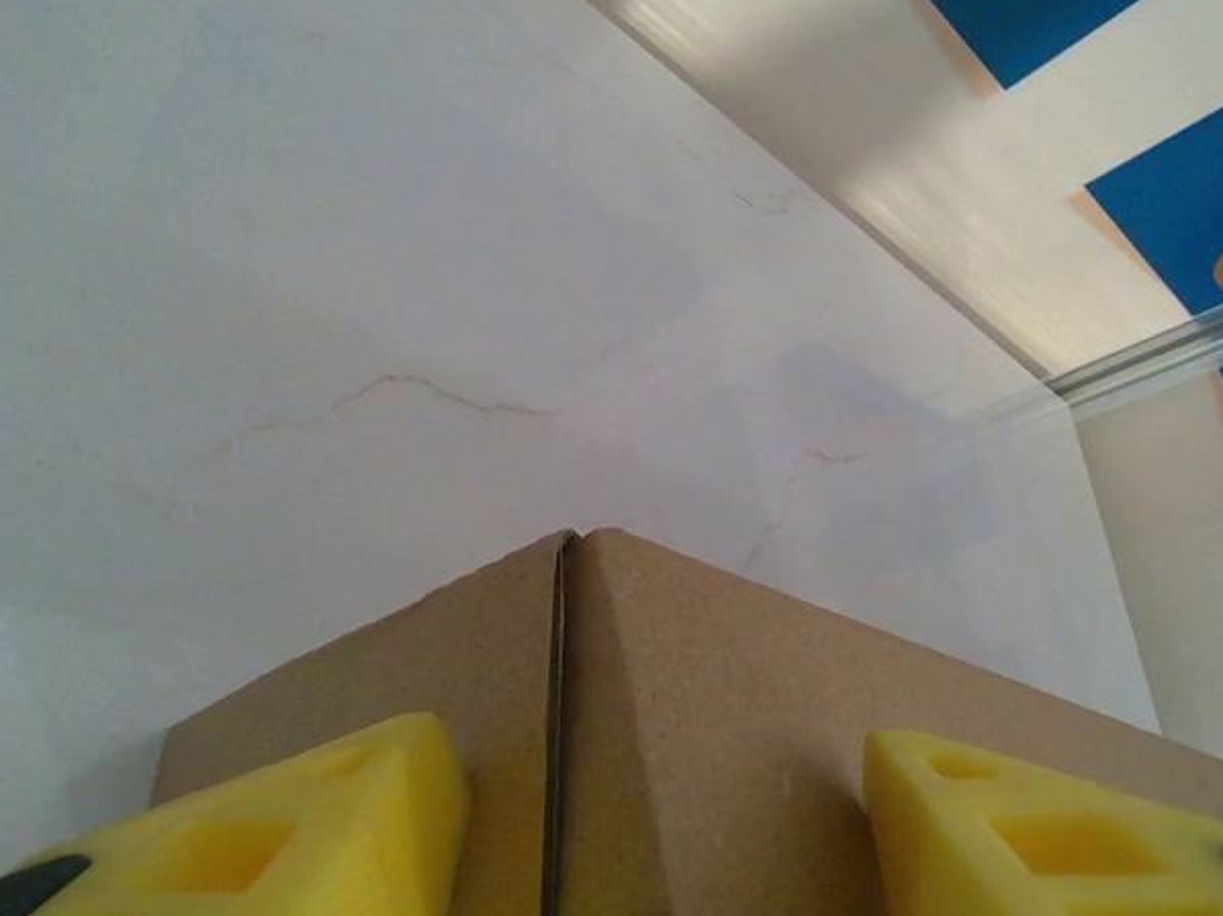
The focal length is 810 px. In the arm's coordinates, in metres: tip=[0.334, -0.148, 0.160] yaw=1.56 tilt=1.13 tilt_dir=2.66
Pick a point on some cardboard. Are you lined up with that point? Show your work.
Cardboard: at (700, 737)
Spot straight below the gripper: (652, 768)
Error right in the image ≈ -0.004 m
Error up in the image ≈ 0.002 m
Image right, in the arm's axes = (cos(yaw), sin(yaw)) = (cos(1.56), sin(1.56)) = (0.011, 1.000)
Image up, in the arm's axes = (-sin(yaw), cos(yaw)) = (-1.000, 0.011)
Move = error right × image right + error up × image up = -0.004 × (0.011, 1.000) + 0.002 × (-1.000, 0.011) = (-0.002, -0.004) m
Goal = tip + move = (0.334, -0.148) + (-0.002, -0.004) = (0.332, -0.152) m
Length of the move = √((-0.002)² + (-0.004)²) = 0.004 m
Lined up (within 0.02 m)? 0.004 < 0.02, so yes
